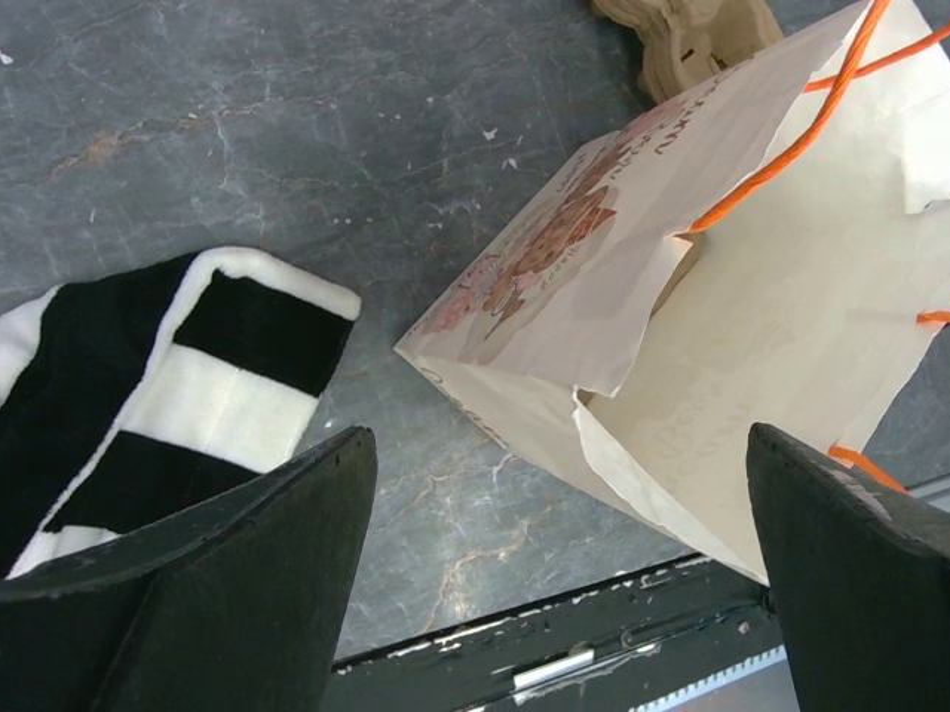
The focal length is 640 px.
how far ahead along the gripper direction is the bag at (817, 333)
Roughly is fine. Use a full sentence.
Looking down the gripper's axis, the fingertips are behind the bag at (817, 333) by 13 centimetres.

Is the target, the bag at (817, 333), left or right of where the fingers are? Use a full sentence.
To center on the bag at (817, 333), the arm must translate right.

